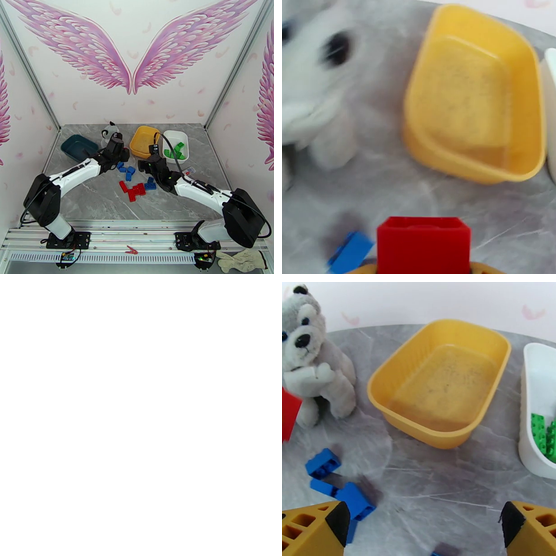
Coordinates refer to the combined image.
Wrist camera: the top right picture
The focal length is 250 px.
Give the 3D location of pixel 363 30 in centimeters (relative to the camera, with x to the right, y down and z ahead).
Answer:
(-8.2, -15.8, 33.3)

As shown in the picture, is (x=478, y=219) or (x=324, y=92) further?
(x=478, y=219)

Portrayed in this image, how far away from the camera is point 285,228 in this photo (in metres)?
0.204

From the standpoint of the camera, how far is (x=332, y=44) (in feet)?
0.345

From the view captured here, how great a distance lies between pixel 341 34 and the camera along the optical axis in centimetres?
10.9

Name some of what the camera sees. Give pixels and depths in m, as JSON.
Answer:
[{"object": "red brick", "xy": [424, 250], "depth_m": 0.075}]

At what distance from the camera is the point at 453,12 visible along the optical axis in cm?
32.2

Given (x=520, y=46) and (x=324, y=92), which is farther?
(x=520, y=46)

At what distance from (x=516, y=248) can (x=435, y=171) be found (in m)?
0.140

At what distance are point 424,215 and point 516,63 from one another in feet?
0.880

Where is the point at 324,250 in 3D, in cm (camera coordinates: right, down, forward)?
(-9.2, 10.8, 20.8)

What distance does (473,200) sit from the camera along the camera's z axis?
0.274 meters

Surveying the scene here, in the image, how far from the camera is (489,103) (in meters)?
0.336

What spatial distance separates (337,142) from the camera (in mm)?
220

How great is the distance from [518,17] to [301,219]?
536 mm

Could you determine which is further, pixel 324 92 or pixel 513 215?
pixel 513 215

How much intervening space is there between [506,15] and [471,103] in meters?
0.275

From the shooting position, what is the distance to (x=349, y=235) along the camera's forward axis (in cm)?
19.7
